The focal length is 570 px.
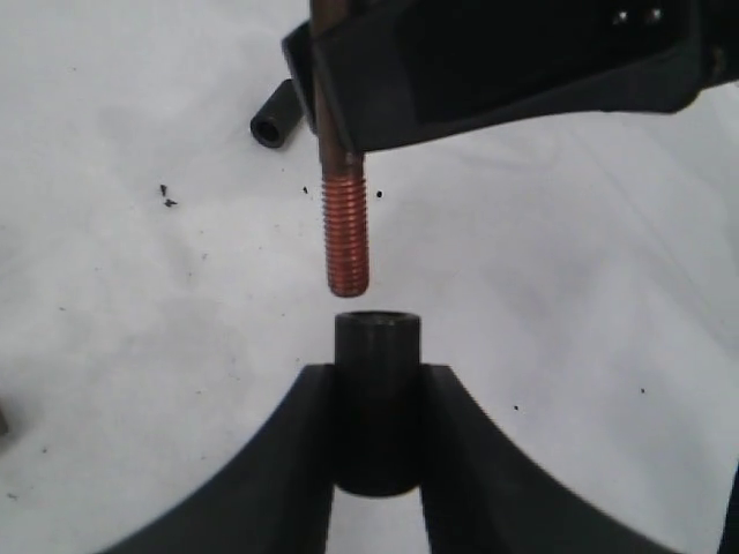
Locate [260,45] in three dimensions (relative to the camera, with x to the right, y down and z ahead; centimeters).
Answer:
(-5.6, -10.6, 29.4)

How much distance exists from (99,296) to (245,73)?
13.6 cm

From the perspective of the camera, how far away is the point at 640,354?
313mm

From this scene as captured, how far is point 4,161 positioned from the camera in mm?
204

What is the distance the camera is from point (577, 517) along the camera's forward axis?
6.6cm

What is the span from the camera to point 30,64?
0.23 metres

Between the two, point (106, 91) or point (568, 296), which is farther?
point (568, 296)

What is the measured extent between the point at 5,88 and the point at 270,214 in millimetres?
109

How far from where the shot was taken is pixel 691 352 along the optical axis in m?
0.33

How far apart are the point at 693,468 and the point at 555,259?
0.405 feet

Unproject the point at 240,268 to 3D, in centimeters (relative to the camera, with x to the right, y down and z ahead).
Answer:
(-5.1, 0.6, 22.6)

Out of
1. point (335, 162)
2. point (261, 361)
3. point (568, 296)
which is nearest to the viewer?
point (335, 162)

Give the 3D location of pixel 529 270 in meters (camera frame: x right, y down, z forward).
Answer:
(0.085, 0.010, 0.305)

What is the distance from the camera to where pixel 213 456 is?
18.8 centimetres

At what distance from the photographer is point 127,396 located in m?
0.18

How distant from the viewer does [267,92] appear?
0.918 feet

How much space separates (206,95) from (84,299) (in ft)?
0.37

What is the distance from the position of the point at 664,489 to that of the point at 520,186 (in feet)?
0.57

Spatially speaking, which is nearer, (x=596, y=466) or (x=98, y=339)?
(x=98, y=339)

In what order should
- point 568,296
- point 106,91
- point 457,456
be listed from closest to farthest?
point 457,456 < point 106,91 < point 568,296

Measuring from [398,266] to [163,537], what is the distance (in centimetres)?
20.8

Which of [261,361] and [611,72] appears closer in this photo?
[611,72]

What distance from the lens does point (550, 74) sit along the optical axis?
0.10 meters
